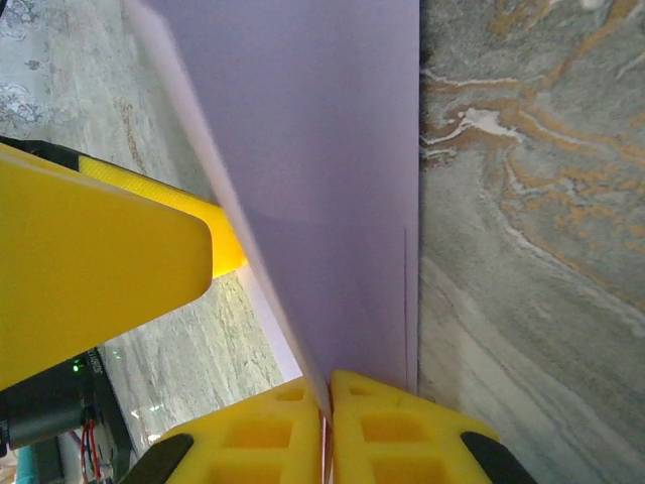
**Question:** What's the distance from my viewpoint to the sheet located at [323, 182]? No need to be exact.
**Answer:** about 87 millimetres

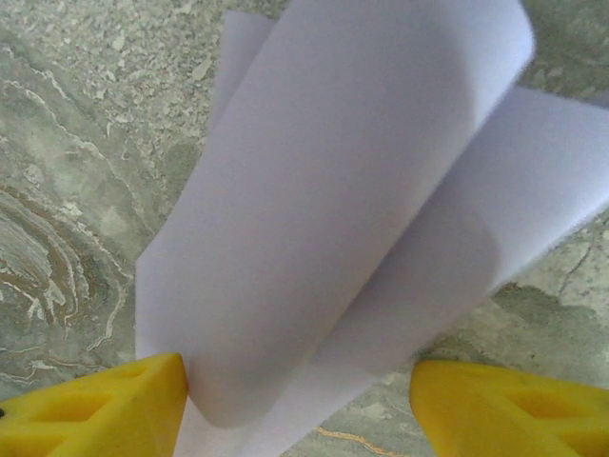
**Question:** What's the distance from my viewpoint to the paper located at [352, 190]? No need to be exact.
**Answer:** about 77 millimetres

